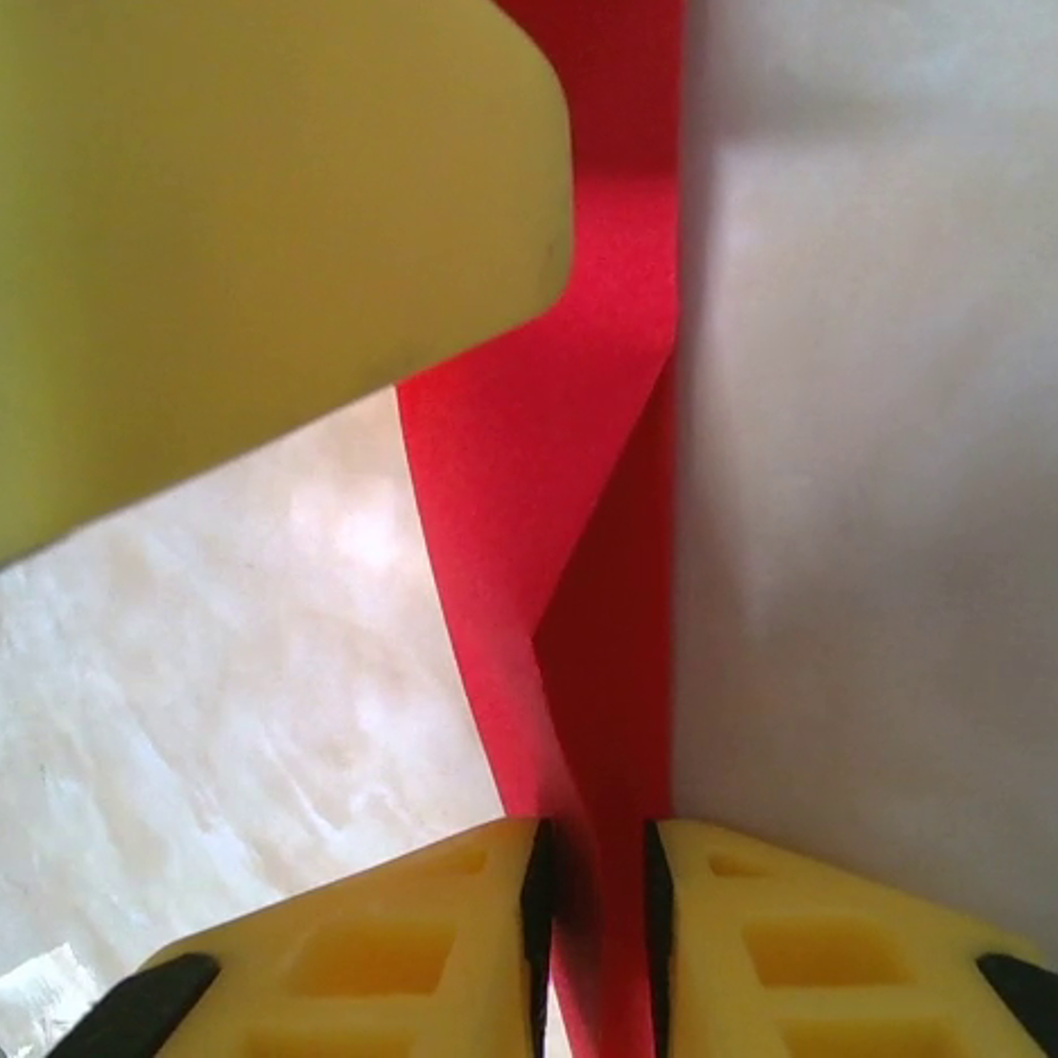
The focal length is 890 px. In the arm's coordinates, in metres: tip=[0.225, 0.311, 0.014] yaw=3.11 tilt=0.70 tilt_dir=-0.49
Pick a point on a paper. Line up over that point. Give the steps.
Paper: pixel (577, 541)
Where the gripper would land: (603, 861)
Offset right in the picture ≈ -0.003 m
Offset up in the picture ≈ 0.034 m
Picture right, in the arm's axes = (cos(yaw), sin(yaw)) = (cos(3.11), sin(3.11)) = (-1.000, 0.032)
Picture up, in the arm's axes = (-sin(yaw), cos(yaw)) = (-0.032, -1.000)
Move = offset right × picture right + offset up × picture up = -0.003 × (-1.000, 0.032) + 0.034 × (-0.032, -1.000) = (0.002, -0.034) m
New position = tip + move = (0.225, 0.311) + (0.002, -0.034) = (0.227, 0.277) m
Length of the move = √(0.002² + (-0.034)²) = 0.034 m
Lined up already (within 0.02 m)? 0.034 ≥ 0.02, so no
